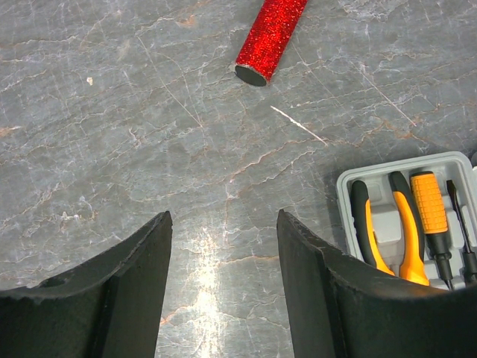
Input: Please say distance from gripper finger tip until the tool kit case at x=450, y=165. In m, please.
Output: 0.252
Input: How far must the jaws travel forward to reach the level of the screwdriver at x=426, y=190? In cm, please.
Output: 9.4
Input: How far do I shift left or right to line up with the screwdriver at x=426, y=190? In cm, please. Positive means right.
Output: 18.0
